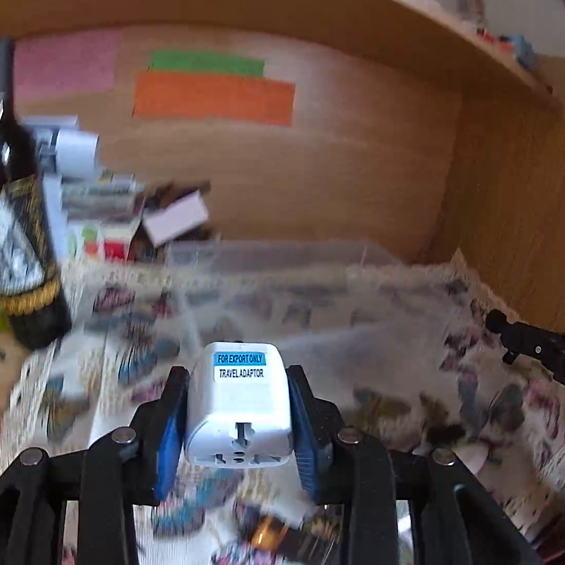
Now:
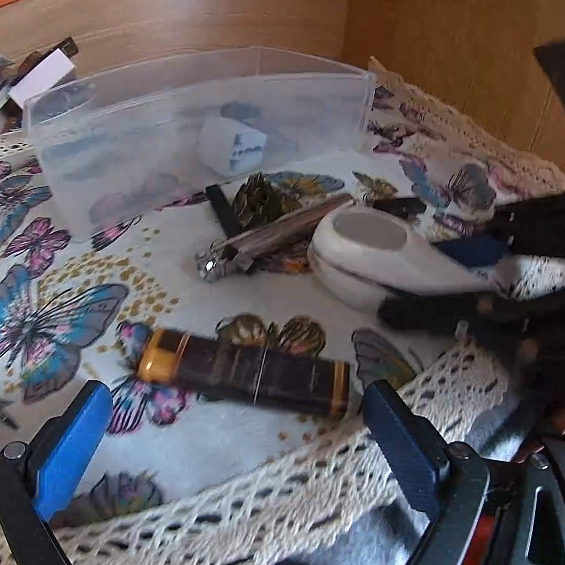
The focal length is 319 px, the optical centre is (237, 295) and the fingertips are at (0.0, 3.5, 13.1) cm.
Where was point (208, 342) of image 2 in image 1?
[299, 531]
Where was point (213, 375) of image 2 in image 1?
[299, 551]
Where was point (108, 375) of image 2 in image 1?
[224, 535]
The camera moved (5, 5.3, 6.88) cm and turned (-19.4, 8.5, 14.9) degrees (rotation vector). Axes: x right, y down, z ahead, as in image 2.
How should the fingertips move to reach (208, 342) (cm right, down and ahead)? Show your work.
In image 1: (299, 531)
Lens distortion: too large to triangulate
Depth by eye ≈ 12.0 cm
Right of the camera = (x - centre x) * depth / focal length = (208 - 237) * 12.0 / 319 = -1.1 cm
Down from the camera = (y - centre y) * depth / focal length = (342 - 295) * 12.0 / 319 = 1.8 cm
From the fingertips = (right, down, depth) - fingertips = (-1.1, 1.8, 12.0) - (0.0, 3.5, 13.1) = (-1.1, -1.7, -1.1) cm
Would the fingertips close on that exact spot? no
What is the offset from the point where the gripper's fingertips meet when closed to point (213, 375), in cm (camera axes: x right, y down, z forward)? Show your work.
In image 1: (299, 551)
Lens distortion: too large to triangulate
Depth by eye ≈ 11.1 cm
Right of the camera = (x - centre x) * depth / focal length = (213 - 237) * 11.1 / 319 = -0.8 cm
Down from the camera = (y - centre y) * depth / focal length = (375 - 295) * 11.1 / 319 = 2.8 cm
From the fingertips = (right, down, depth) - fingertips = (-0.8, 2.8, 11.1) - (0.0, 3.5, 13.1) = (-0.8, -0.7, -2.0) cm
Would the fingertips close on that exact spot? maybe
